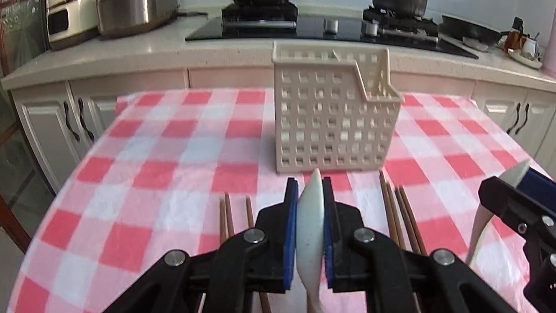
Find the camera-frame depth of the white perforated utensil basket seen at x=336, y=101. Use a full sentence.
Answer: The estimated depth of the white perforated utensil basket seen at x=336, y=101 from the camera is 27.1 cm.
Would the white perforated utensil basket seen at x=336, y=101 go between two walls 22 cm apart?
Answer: Yes.
